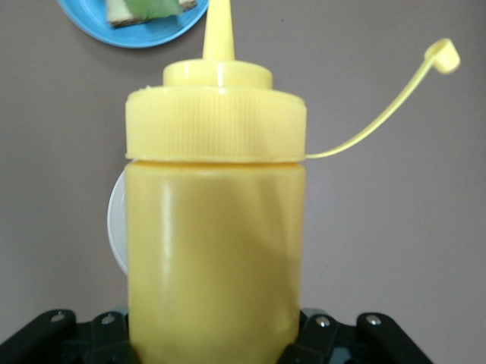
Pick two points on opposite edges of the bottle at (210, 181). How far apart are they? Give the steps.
Real size ~ 5.5 cm
Edges: (125, 181), (303, 183)
Apparent size = sqrt((303 - 125)**2 + (183 - 181)**2) = 178 px
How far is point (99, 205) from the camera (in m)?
0.369
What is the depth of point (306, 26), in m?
0.363
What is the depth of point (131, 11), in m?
0.338
